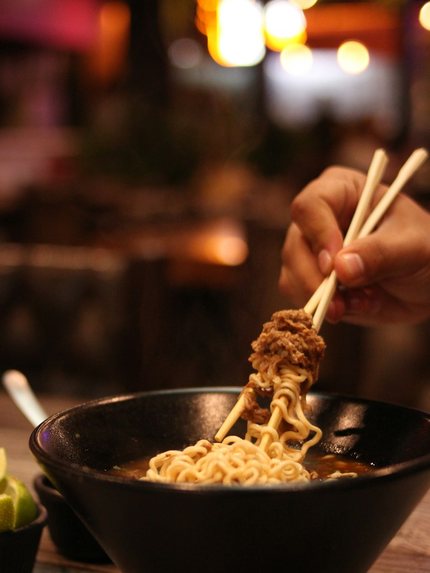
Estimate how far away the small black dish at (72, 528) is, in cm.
78.8
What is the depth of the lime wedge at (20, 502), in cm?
75.7
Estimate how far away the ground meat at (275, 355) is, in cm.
77.0
